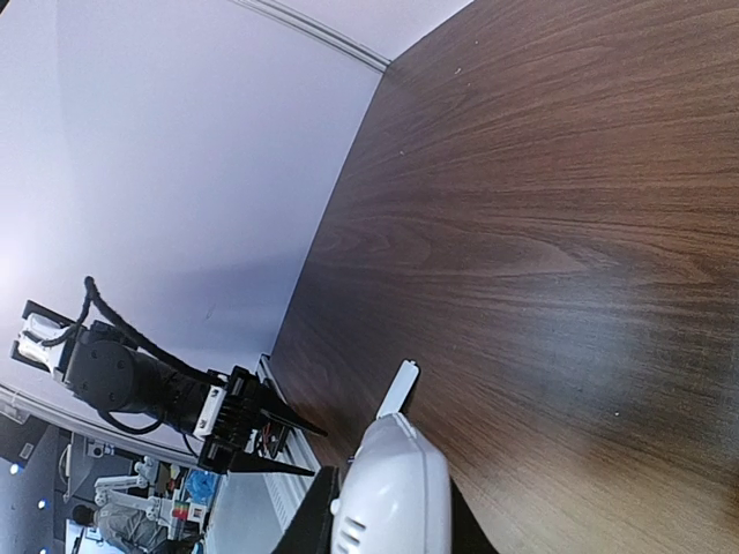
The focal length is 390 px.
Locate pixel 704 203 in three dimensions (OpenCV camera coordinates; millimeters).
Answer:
(173, -37, 152)

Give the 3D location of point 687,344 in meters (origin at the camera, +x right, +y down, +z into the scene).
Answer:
(0.149, 0.033, 0.143)

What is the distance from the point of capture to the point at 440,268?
1.162ft

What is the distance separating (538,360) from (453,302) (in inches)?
4.21

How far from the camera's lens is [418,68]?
2.018 ft

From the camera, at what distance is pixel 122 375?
25.1 cm

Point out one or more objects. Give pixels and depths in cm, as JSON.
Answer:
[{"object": "slim white plastic remote control", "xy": [390, 492], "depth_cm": 6.4}]

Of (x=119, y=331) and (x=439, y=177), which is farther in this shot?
(x=439, y=177)

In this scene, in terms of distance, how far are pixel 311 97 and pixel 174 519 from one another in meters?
1.431

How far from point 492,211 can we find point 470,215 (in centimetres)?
3.0

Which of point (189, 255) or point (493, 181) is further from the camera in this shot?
point (189, 255)

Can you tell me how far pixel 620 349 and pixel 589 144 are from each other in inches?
5.77

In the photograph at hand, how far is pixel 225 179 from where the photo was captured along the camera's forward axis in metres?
0.748

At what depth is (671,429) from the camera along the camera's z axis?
0.444ft

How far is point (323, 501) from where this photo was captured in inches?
2.84

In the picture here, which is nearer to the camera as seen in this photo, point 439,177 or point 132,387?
point 132,387

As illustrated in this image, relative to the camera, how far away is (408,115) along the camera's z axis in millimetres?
566

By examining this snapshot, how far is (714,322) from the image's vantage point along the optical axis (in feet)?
0.438
